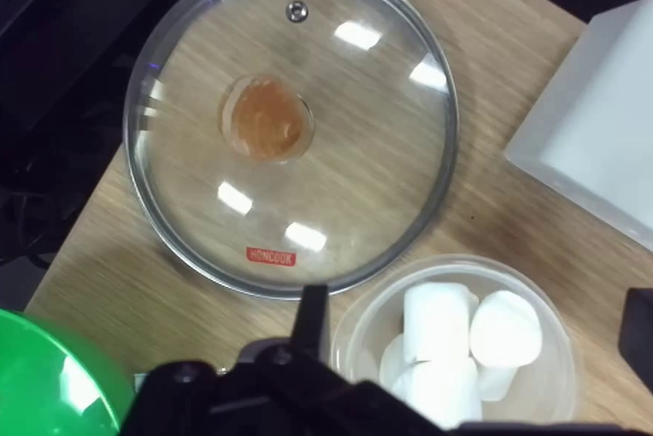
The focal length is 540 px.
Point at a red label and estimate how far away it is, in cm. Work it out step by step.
Pixel: (259, 254)
Edges: (246, 253), (295, 260)
Apparent span = √((295 − 246)² + (260 − 253)²) = 49 px
Real span ≈ 2.4 cm
Depth = focal length × real span / apparent span = 540 × 2.4 / 49 = 26.4 cm
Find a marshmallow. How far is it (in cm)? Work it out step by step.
Pixel: (439, 302)
Edges: (439, 282), (439, 359)
Apparent span = 359 − 282 = 77 px
Real span ≈ 2.9 cm
Depth = focal length × real span / apparent span = 540 × 2.9 / 77 = 20.3 cm
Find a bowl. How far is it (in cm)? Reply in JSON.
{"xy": [540, 401], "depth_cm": 21.1}
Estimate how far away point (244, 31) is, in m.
0.274
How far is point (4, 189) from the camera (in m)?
0.307
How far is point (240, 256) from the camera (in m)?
0.284
